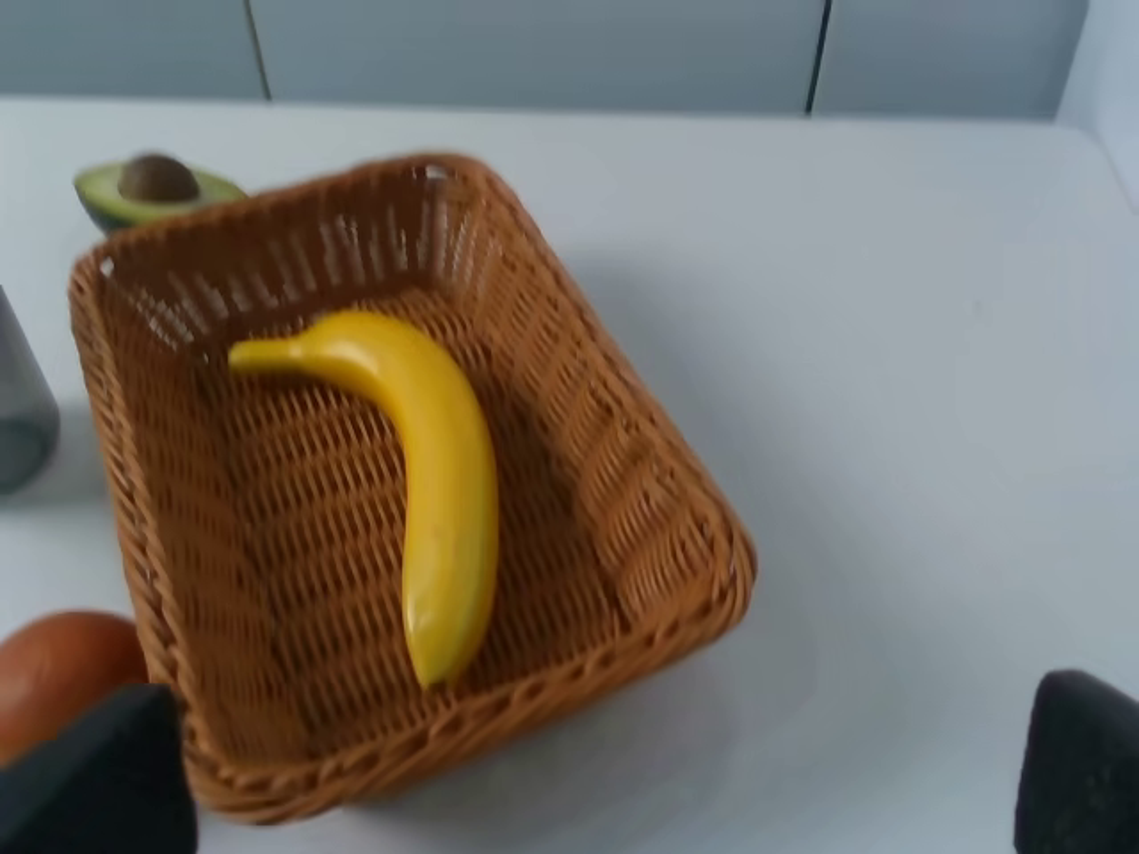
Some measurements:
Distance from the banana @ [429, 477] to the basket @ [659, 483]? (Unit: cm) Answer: 8.9 centimeters.
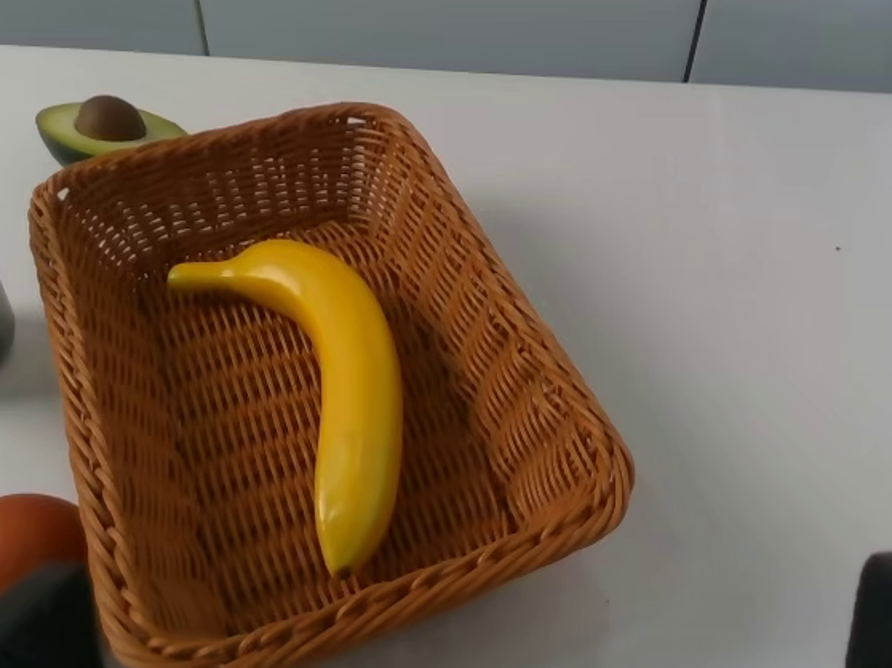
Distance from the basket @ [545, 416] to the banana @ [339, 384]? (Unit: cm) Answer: 9.1 centimeters.
